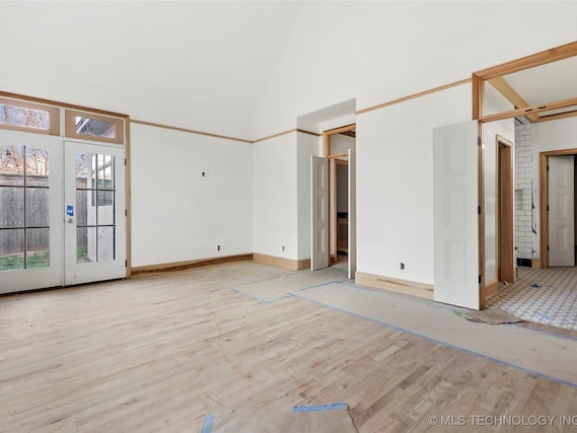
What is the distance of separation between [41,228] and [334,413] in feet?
15.4

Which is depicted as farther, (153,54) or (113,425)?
(153,54)

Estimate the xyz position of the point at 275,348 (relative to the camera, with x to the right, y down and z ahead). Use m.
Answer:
(-0.11, 1.10, 2.57)

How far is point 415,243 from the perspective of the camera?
4099 millimetres

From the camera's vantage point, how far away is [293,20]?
5.58m

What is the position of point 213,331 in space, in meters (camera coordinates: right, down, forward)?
(-0.71, 1.09, 2.94)

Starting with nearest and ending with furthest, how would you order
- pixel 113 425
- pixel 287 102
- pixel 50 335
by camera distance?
1. pixel 113 425
2. pixel 50 335
3. pixel 287 102

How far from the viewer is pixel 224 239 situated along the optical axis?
6.44 metres

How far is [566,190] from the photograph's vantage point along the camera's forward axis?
20.2 ft

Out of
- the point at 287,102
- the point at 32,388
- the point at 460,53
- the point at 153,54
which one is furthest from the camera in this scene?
the point at 287,102

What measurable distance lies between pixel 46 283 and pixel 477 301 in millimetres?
5669

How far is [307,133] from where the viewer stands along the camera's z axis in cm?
607

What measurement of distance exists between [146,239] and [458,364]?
4908 mm

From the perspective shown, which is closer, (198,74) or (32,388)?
(32,388)

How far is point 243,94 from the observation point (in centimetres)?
627

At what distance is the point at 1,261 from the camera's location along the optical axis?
4.14 m

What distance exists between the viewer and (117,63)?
4703 millimetres

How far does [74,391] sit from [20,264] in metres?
3.28

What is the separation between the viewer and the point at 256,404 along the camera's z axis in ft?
6.07

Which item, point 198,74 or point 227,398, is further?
point 198,74

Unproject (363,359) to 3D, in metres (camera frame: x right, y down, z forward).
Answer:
(0.58, 1.10, 2.37)

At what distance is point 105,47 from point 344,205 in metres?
6.48

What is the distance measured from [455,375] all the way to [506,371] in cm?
38
